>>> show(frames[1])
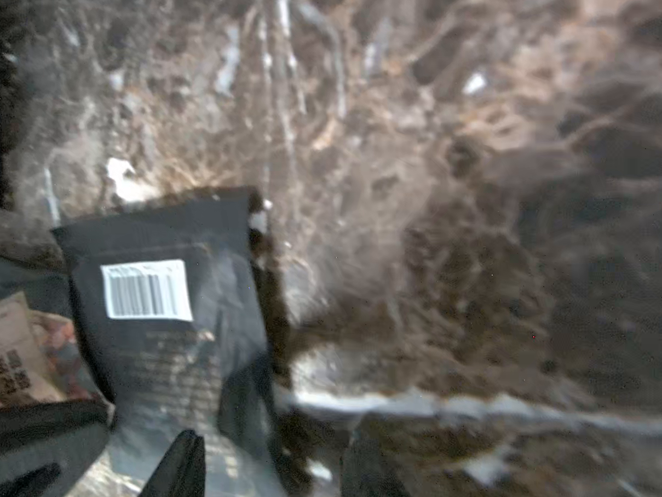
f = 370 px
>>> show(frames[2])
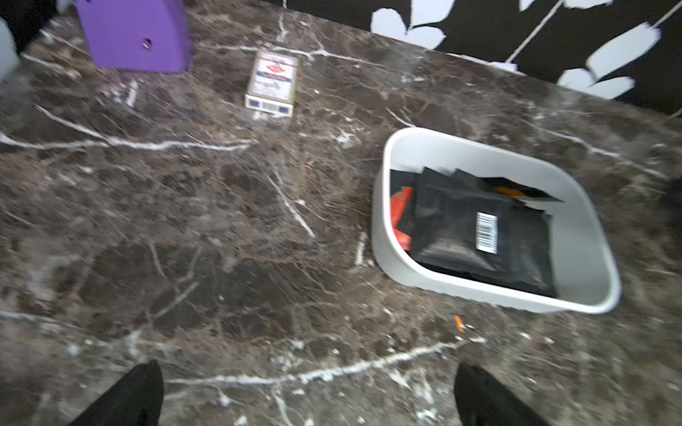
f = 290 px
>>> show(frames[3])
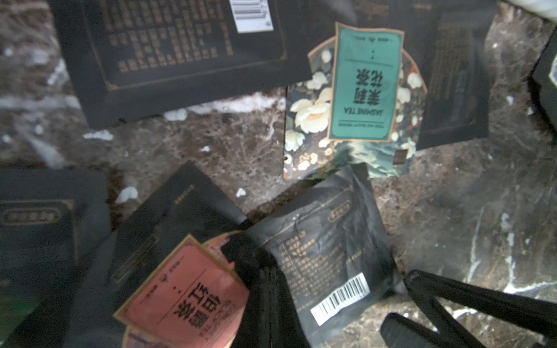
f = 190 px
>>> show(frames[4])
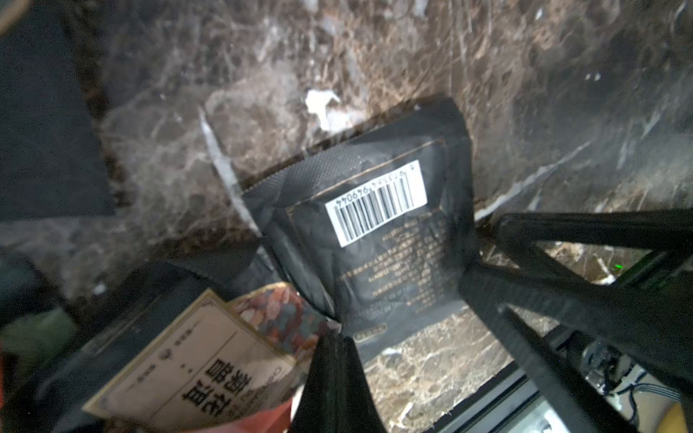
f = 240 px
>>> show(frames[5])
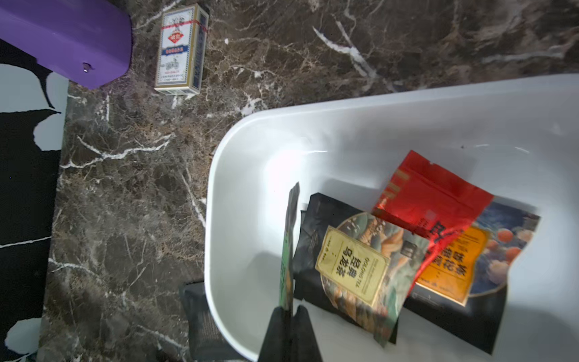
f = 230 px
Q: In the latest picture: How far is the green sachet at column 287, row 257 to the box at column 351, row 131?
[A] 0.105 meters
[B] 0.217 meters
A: [A] 0.105 meters
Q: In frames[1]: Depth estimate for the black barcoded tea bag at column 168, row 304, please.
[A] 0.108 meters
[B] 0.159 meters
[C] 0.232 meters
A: [A] 0.108 meters
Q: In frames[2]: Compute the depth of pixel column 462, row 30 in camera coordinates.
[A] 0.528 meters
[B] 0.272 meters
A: [A] 0.528 meters
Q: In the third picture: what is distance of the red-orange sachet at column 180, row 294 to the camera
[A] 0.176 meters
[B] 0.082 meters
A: [B] 0.082 meters
